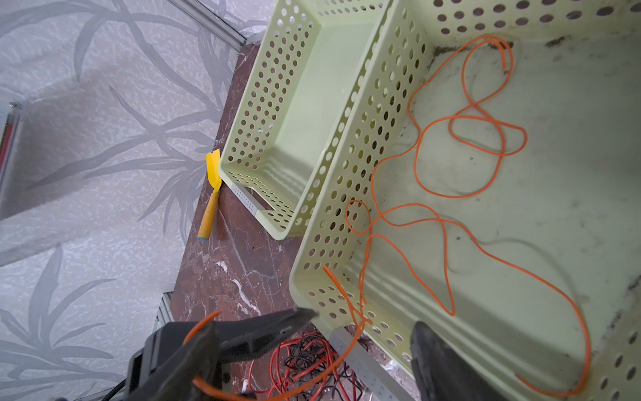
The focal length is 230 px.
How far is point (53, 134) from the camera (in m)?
0.459
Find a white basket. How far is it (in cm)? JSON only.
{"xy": [555, 218], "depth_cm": 16.7}
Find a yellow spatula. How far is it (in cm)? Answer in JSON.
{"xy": [212, 156], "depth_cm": 55.9}
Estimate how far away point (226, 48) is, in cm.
62.2
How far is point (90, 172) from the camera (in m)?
0.513
